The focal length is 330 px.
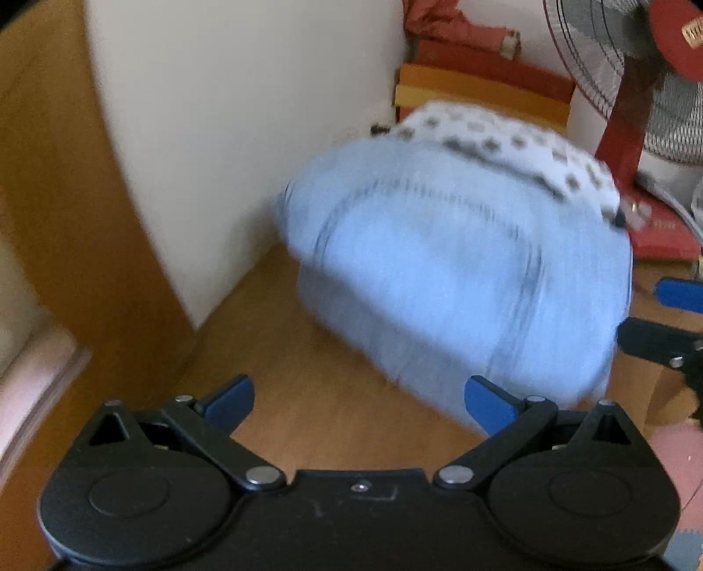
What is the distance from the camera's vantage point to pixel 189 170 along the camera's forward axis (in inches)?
8.53

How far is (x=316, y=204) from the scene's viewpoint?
0.666 feet

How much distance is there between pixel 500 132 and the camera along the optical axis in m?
0.25

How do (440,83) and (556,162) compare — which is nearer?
(556,162)

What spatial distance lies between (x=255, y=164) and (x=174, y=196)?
0.10 metres

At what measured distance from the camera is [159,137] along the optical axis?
0.18 metres

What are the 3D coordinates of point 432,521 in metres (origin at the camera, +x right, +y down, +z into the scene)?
(0.011, 0.039, 0.047)

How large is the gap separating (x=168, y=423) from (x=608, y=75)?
0.74 meters

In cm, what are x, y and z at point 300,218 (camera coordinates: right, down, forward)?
(-4.5, -5.2, 20.8)

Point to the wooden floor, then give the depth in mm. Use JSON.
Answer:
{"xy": [334, 422], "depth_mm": 231}

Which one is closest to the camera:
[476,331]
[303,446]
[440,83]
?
[476,331]

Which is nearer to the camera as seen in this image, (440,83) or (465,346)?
(465,346)

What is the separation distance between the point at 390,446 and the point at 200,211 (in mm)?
237

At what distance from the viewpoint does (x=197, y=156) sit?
0.22 metres

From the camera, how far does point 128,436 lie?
0.204 feet

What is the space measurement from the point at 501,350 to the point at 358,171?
139 mm

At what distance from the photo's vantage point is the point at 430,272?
16.7 centimetres

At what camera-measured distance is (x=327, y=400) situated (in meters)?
0.24

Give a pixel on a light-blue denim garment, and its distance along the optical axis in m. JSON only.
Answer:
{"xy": [462, 272], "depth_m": 0.160}
